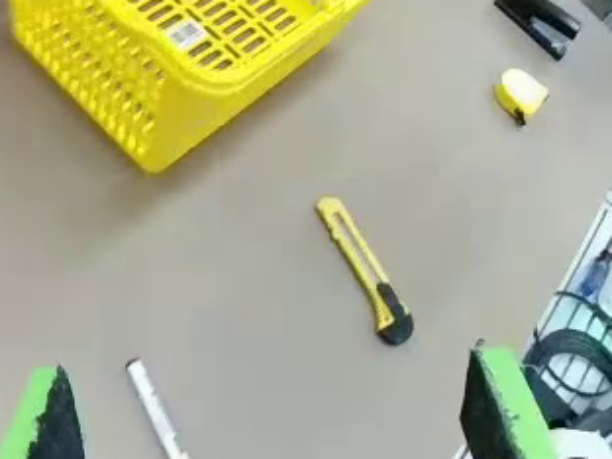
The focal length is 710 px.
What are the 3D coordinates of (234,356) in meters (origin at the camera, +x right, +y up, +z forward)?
(-0.055, -0.100, 0.549)

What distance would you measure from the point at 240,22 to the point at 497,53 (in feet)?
1.140

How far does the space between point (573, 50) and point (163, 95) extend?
695mm

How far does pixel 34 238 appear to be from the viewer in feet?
1.711

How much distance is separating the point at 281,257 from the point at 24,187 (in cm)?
22.2

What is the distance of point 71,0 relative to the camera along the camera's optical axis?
45.4 centimetres

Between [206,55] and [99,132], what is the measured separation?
0.140m

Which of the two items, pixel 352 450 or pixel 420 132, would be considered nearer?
pixel 352 450

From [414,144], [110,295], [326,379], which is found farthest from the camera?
[414,144]

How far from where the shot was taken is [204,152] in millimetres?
618

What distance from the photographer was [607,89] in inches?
36.44

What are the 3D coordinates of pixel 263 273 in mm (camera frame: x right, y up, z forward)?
(-35, -37, 591)

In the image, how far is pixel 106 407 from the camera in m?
0.491

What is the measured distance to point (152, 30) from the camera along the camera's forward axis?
0.408 m

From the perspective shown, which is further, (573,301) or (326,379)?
(573,301)

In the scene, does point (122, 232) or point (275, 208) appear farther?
point (275, 208)

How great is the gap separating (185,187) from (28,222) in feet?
0.452

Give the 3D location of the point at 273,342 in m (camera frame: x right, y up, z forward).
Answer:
(-0.025, -0.091, 0.568)

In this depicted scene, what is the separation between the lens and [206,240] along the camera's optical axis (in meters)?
0.583

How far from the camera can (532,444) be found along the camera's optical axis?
10.8cm

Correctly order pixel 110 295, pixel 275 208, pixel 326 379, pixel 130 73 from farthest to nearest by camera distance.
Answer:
pixel 275 208 → pixel 326 379 → pixel 110 295 → pixel 130 73

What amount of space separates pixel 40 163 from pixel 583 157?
63.2cm

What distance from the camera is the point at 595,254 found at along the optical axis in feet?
3.229
